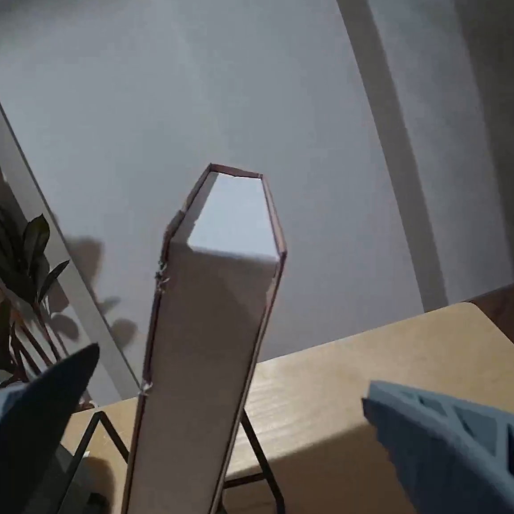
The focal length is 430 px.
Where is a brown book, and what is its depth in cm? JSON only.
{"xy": [222, 255], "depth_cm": 14.8}
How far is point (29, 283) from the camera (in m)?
1.58
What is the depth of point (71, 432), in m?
0.59
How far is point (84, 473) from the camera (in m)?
0.44
